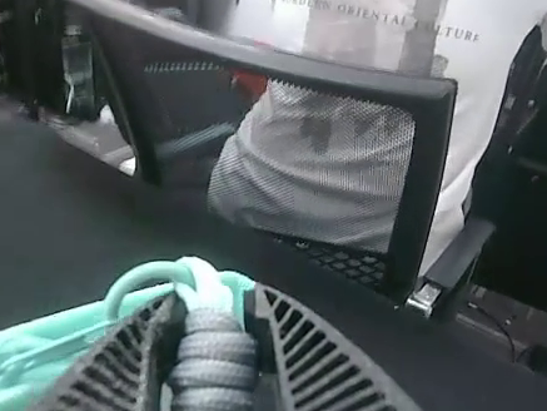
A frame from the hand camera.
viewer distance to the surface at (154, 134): 81 cm
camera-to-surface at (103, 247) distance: 54 cm
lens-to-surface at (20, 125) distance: 75 cm
